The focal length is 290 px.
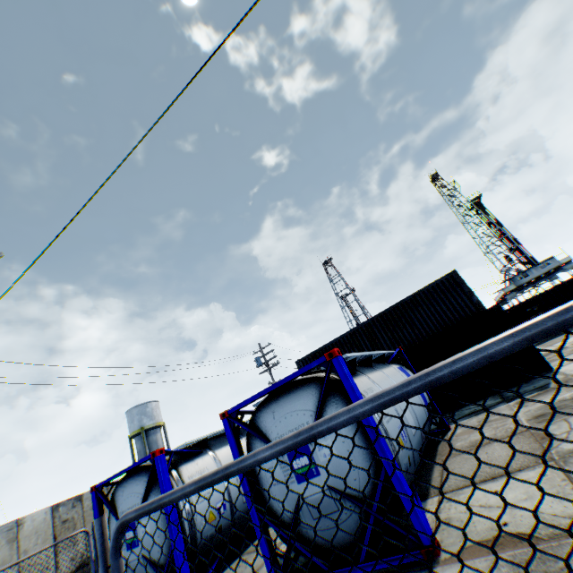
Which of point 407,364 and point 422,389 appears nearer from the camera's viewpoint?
point 422,389

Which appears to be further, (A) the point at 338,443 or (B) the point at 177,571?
(B) the point at 177,571

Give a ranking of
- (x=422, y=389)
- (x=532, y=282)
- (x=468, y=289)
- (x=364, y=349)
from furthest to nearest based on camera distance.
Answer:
(x=532, y=282), (x=364, y=349), (x=468, y=289), (x=422, y=389)

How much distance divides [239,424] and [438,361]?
10702 millimetres

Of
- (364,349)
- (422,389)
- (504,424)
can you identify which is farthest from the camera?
(364,349)

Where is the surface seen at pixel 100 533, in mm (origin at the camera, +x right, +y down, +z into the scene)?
(-1151, 1529, 1775)

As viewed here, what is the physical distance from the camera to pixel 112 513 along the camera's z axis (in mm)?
7430

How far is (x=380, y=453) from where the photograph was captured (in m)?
4.39

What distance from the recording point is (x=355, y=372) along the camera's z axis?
21.0 feet

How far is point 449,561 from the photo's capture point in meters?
3.62

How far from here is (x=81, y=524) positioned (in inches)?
544

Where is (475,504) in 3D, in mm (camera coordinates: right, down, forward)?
(3026, 3484, 4578)

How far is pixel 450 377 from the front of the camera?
1002mm

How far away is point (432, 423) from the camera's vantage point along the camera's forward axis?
9820 millimetres

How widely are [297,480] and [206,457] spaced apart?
414cm

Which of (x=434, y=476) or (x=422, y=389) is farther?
(x=434, y=476)

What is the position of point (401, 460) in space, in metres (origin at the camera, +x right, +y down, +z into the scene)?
(1.96, 2.96, 4.88)

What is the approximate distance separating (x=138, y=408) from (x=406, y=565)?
137 ft

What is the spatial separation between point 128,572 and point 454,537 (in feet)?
23.9

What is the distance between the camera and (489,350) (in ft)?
3.13

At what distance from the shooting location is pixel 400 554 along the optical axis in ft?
13.3

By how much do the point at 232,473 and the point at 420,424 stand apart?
24.0 ft

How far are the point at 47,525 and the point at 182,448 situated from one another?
11.0m
